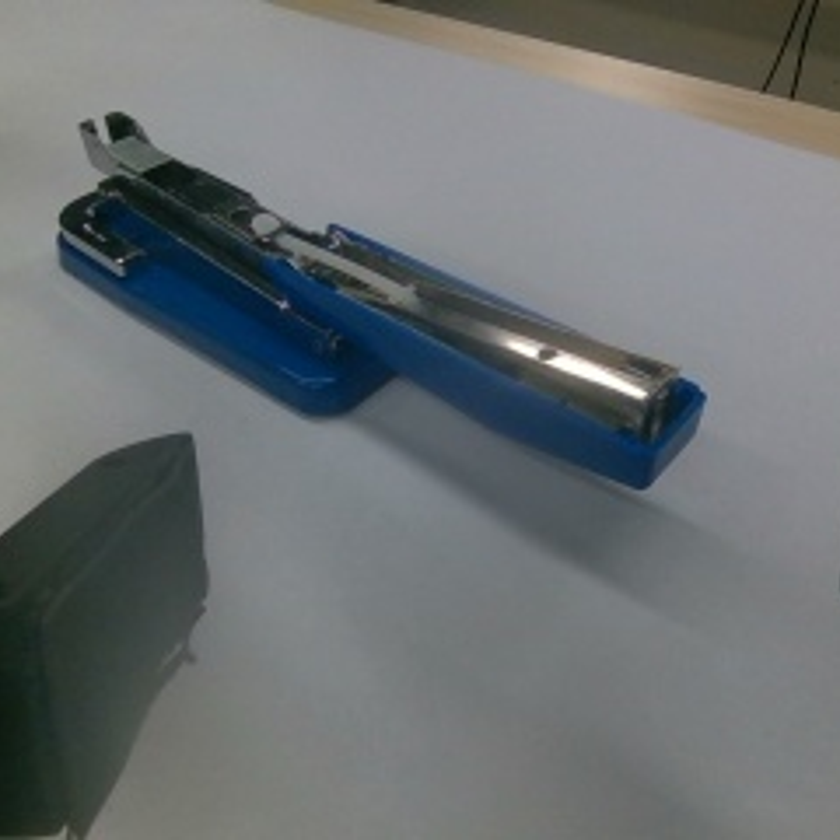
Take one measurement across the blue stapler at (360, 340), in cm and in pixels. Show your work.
Actual size ≈ 4.6 cm
Opposite edges: (326, 414), (401, 252)
Size in the image = √((401 − 326)² + (414 − 252)²) = 179 px
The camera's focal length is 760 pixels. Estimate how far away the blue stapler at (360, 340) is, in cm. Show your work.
Distance from the camera = focal length × actual size / size in the image = 760 × 4.6 / 179 = 19.5 cm
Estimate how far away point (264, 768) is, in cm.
13.8
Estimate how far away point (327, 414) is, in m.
0.200
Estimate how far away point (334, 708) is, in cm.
14.5
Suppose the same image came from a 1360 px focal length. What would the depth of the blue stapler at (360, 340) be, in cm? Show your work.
Distance from the camera = focal length × actual size / size in the image = 1360 × 4.6 / 179 = 34.9 cm
